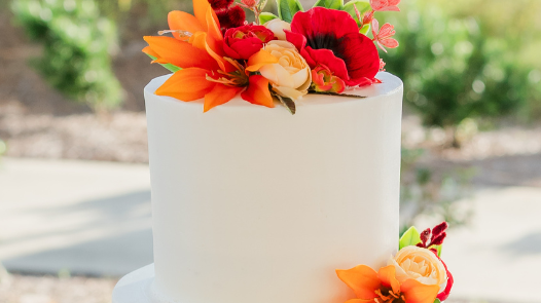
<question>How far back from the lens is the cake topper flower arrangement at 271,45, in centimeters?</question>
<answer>approx. 106.9 centimetres</answer>
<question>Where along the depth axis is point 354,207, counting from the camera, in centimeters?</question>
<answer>approx. 112.3 centimetres</answer>
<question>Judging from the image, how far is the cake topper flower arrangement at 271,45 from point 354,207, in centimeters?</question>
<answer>approx. 11.2 centimetres</answer>
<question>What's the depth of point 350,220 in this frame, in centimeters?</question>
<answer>approx. 112.5 centimetres</answer>
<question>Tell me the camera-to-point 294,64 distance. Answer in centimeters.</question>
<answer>approx. 107.3 centimetres</answer>
